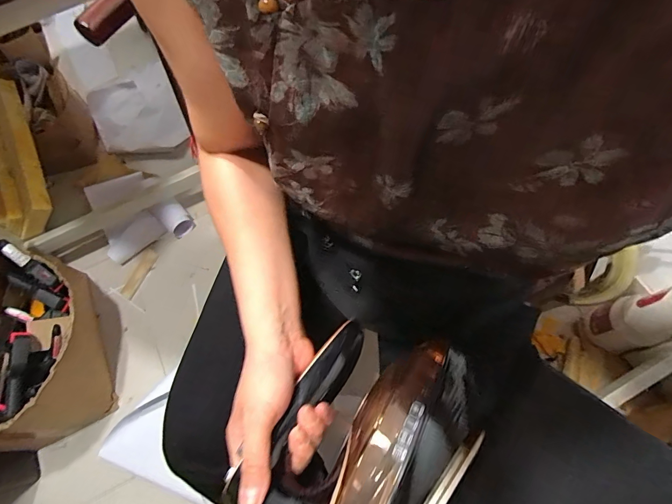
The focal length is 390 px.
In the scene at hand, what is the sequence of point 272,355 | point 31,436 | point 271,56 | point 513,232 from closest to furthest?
point 271,56 < point 513,232 < point 272,355 < point 31,436

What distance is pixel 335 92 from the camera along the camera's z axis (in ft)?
0.692

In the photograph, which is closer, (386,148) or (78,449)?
(386,148)

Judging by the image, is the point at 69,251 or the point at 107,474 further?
the point at 69,251

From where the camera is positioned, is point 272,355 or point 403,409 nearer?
point 403,409

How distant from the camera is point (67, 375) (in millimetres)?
794

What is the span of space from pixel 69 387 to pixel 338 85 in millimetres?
923

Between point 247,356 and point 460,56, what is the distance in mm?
265

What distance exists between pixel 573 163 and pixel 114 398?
1107 mm

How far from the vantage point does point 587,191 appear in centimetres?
20.2

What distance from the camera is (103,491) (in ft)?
2.867

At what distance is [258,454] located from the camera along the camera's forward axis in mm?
272

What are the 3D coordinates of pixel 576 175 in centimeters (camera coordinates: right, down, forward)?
(11.8, -3.8, 20.3)

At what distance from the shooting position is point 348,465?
26.3 centimetres

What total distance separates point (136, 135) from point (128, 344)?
0.721 metres

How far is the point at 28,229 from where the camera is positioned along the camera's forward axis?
934mm

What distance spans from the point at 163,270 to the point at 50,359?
382 mm

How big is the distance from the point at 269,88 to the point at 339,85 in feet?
0.148

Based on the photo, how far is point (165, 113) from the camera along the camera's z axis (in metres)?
1.376

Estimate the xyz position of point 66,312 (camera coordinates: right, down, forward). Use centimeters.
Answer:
(-60.9, 13.8, 82.7)

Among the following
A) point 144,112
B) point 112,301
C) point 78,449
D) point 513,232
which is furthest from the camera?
point 144,112

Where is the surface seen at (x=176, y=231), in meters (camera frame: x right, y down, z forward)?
(-0.461, -0.060, 1.082)

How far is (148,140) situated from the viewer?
51.98 inches
